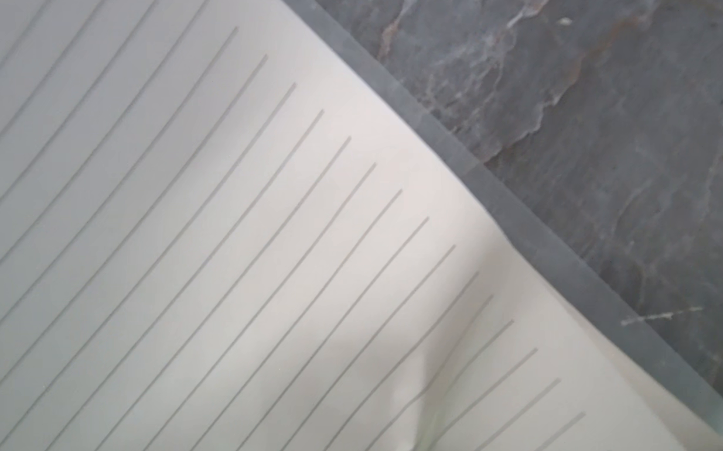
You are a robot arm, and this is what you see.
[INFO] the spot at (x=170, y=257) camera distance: 9cm
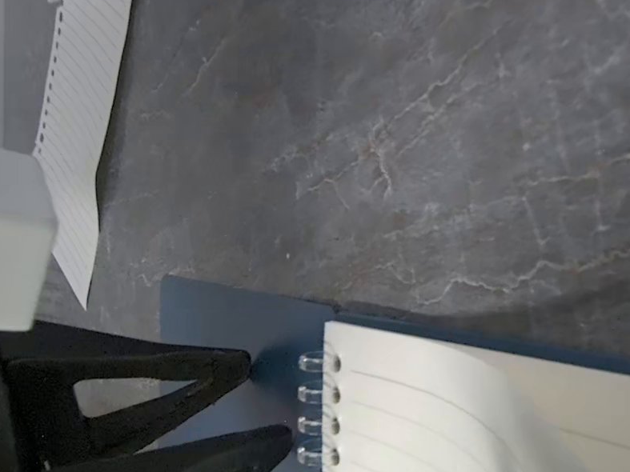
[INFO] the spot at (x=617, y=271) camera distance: 11cm
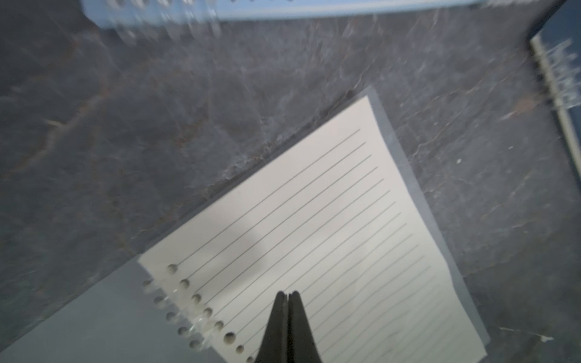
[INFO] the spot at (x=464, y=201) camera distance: 14cm
